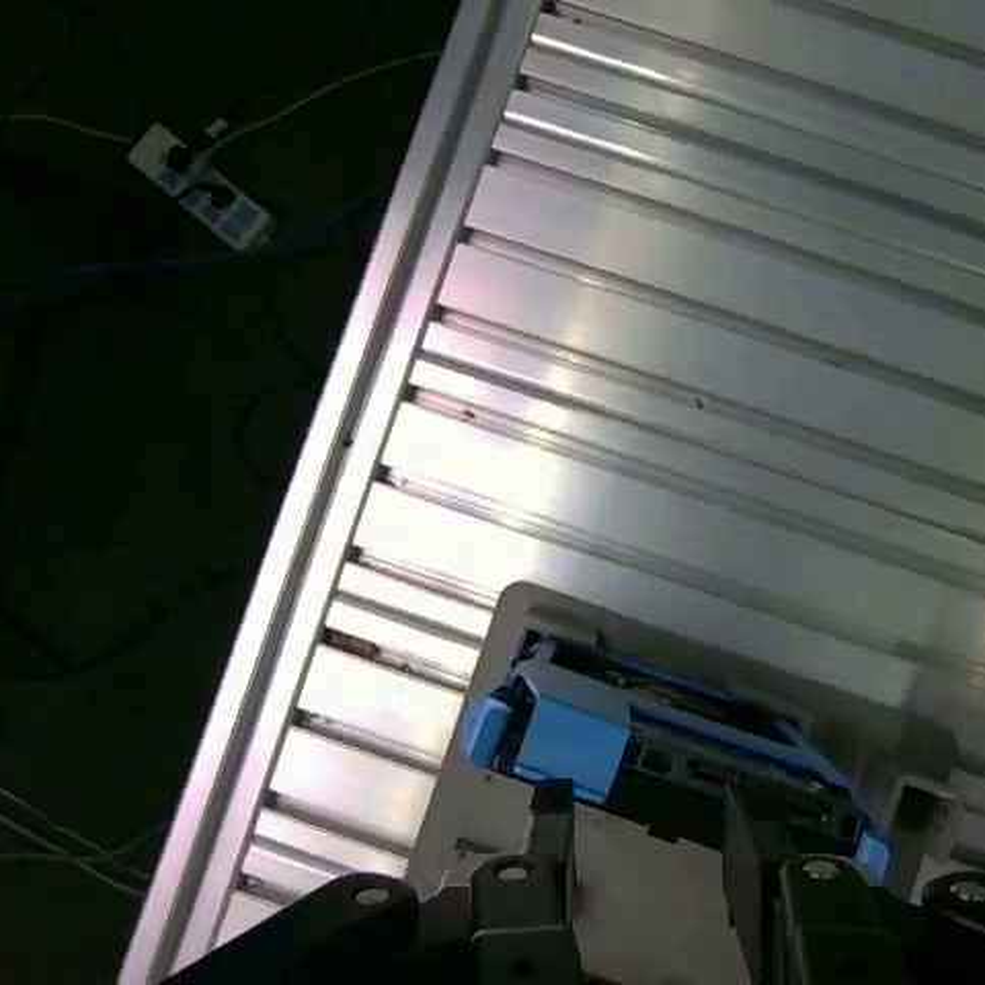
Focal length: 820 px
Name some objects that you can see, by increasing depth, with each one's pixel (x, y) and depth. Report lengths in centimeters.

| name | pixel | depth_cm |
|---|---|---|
| blue and black bracket | [649, 745] | 21.9 |
| white power strip | [245, 224] | 121.2 |

